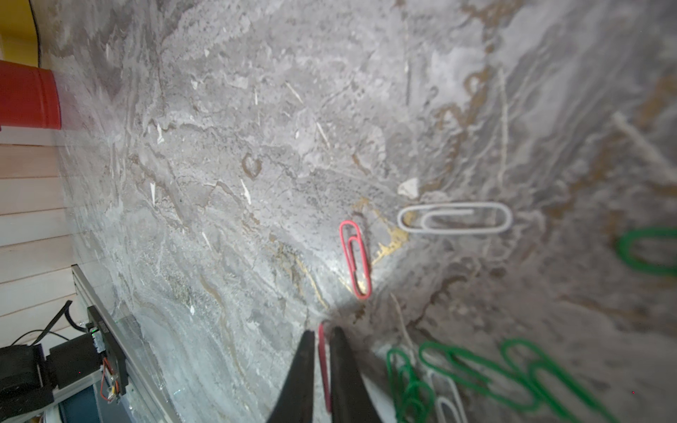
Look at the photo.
The lateral correction needed for the silver paperclip near (447, 209) is to the right.
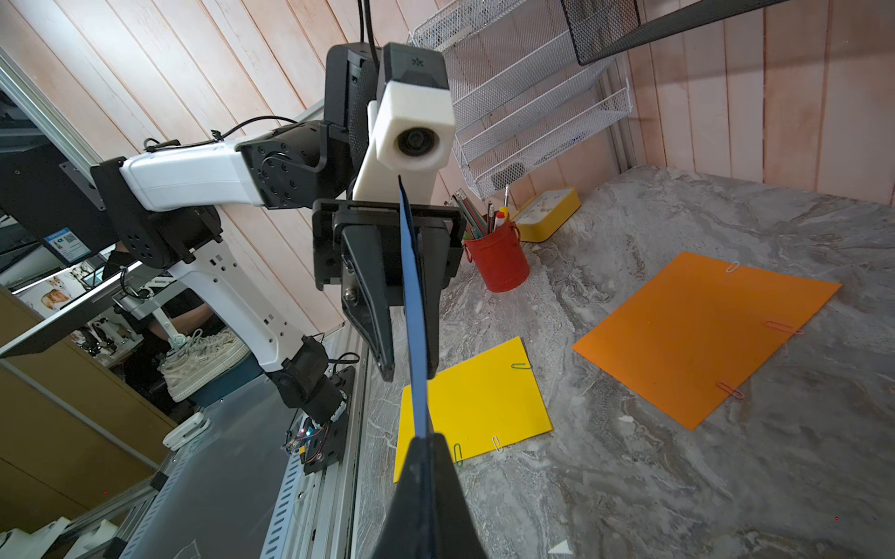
The lateral correction needed for the orange document near (713, 315) is to the right.
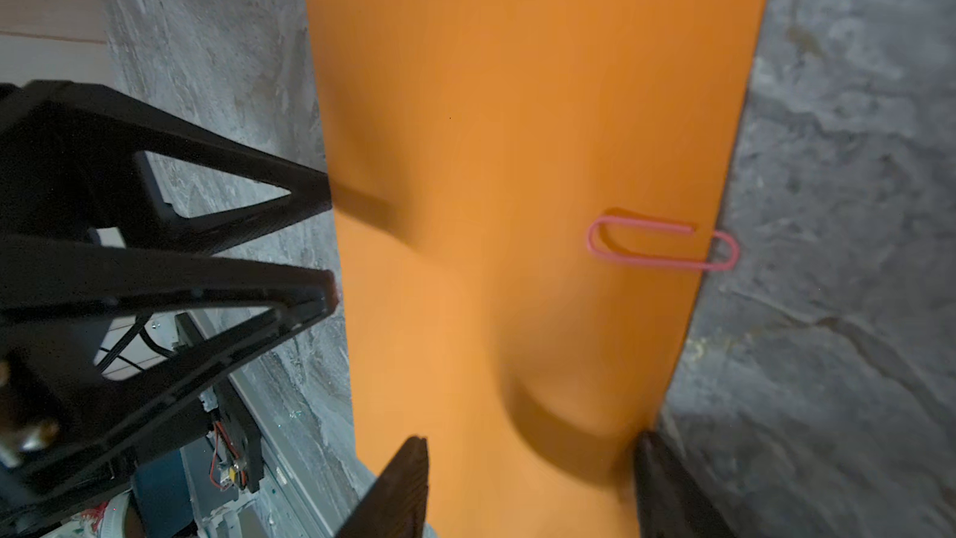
The lateral correction needed for the pink paperclip near (681, 229) is to the right.
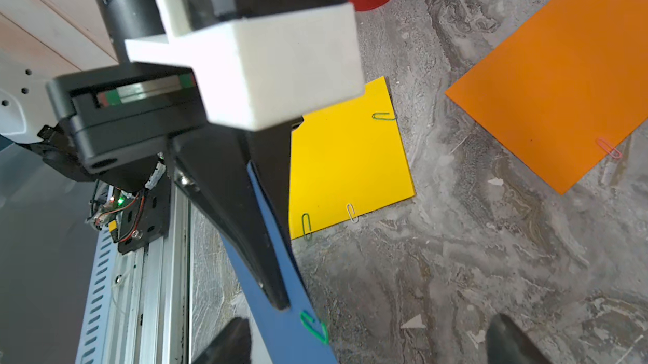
The lateral correction needed for the orange document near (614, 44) is to the right.
